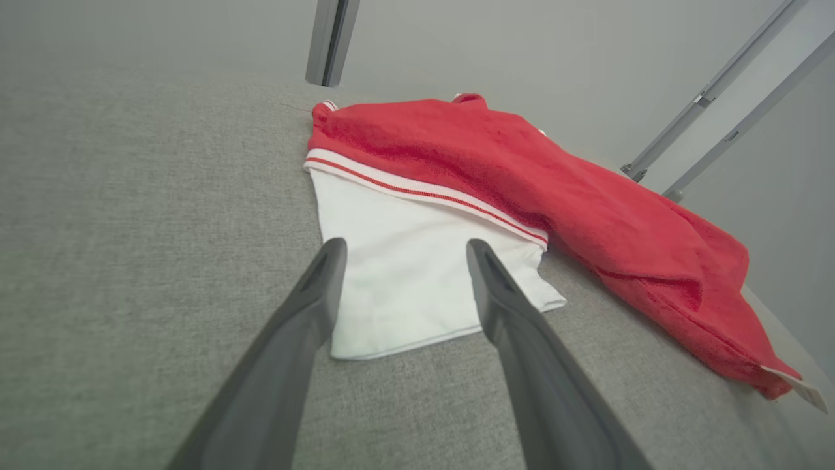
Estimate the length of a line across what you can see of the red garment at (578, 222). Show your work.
Physical size: about 32.9 cm
Endpoints: (363, 104), (759, 322)
Size in pixels = sqrt((759 - 363)^2 + (322 - 104)^2) = 452 px
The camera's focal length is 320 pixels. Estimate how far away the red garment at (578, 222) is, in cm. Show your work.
Distance from the camera = focal length * physical size / size in pixels = 320 * 32.9 / 452 = 23.3 cm
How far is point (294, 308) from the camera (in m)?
0.075
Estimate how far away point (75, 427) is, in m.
0.084
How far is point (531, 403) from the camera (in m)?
0.061
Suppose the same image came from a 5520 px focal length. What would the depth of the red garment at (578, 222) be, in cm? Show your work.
Distance from the camera = focal length * physical size / size in pixels = 5520 * 32.9 / 452 = 401.8 cm
